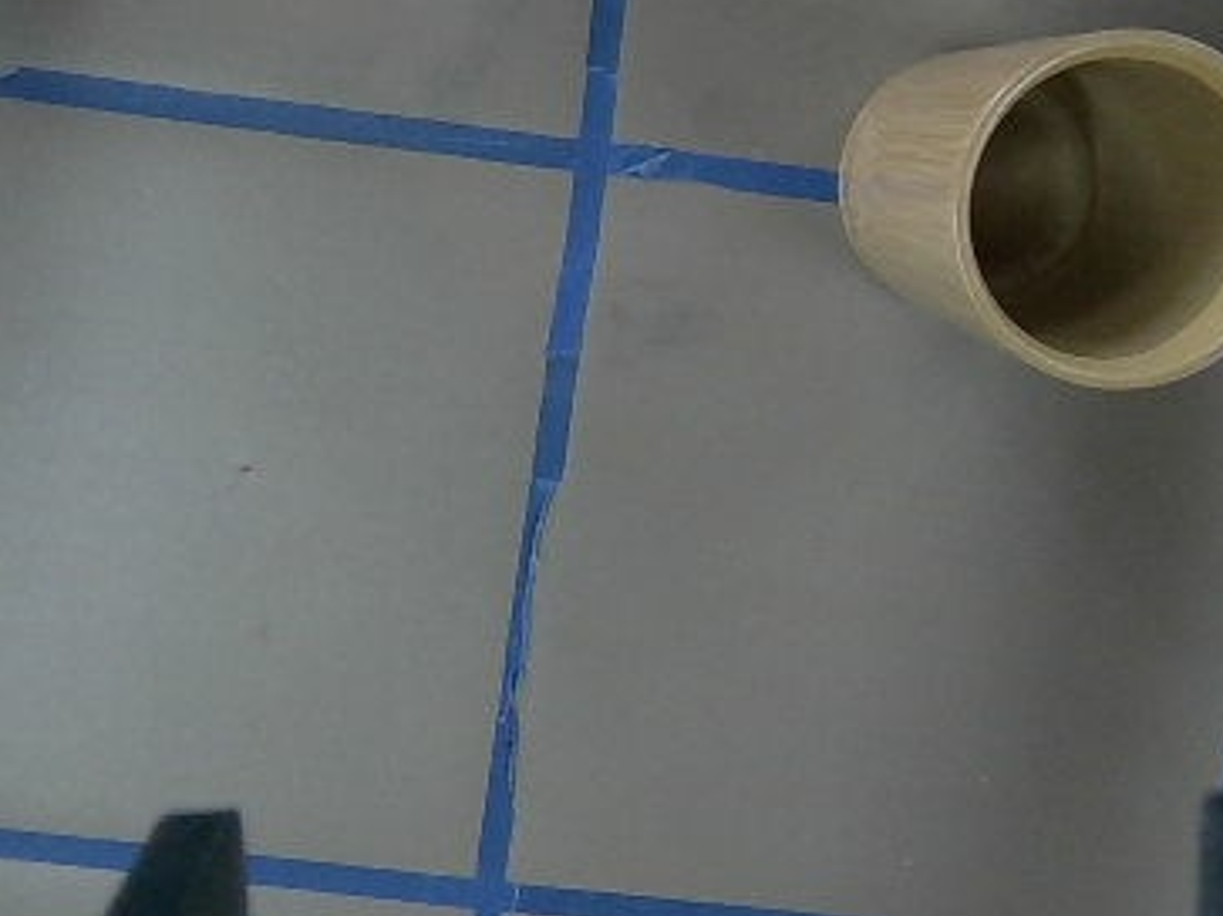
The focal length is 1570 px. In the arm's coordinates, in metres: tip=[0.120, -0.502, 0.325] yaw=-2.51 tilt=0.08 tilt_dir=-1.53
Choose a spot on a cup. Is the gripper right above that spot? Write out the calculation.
Cup: at (1086, 193)
Where the gripper would land: (591, 414)
Error right in the image ≈ 0.149 m
Error up in the image ≈ 0.065 m
Image right, in the arm's axes = (cos(yaw), sin(yaw)) = (cos(-2.51), sin(-2.51)) = (-0.807, -0.590)
Image up, in the arm's axes = (-sin(yaw), cos(yaw)) = (0.590, -0.807)
Move = error right · image right + error up · image up = 0.149 · (-0.807, -0.590) + 0.065 · (0.590, -0.807) = (-0.082, -0.140) m
New position = tip + move = (0.120, -0.502) + (-0.082, -0.140) = (0.038, -0.642) m
Length of the move = √((-0.082)² + (-0.140)²) = 0.162 m
Lined up (within 0.02 m)? 0.162 ≥ 0.02, so no
